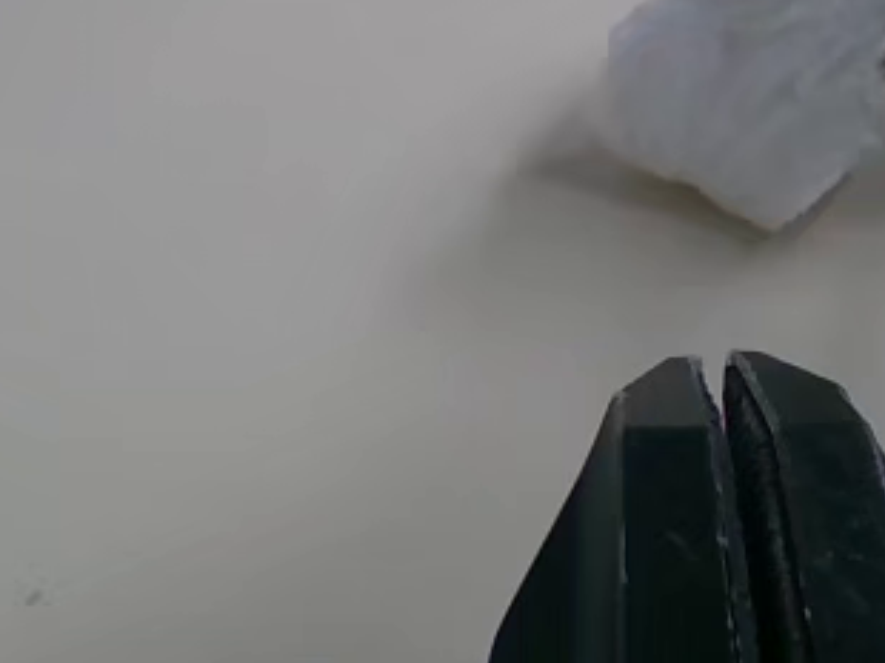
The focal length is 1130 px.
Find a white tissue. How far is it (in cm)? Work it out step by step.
Position in the image: (737, 92)
Edge pixels: (633, 9), (875, 104)
Size in pixels = sqrt((875 - 633)^2 + (104 - 9)^2) = 260 px
Real size: about 6.4 cm
Distance from the camera = focal length * real size / size in pixels = 1130 * 6.4 / 260 = 27.8 cm
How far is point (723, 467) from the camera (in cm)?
7.6
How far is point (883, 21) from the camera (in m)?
0.271
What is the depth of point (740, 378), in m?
0.086
